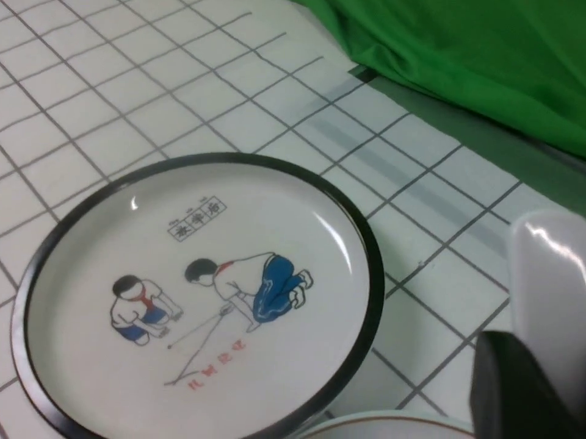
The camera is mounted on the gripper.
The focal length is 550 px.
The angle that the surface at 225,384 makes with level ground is 4 deg.
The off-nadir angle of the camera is 40 deg.
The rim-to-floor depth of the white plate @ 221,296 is 0.017 m.
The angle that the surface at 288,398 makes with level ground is 28 deg.
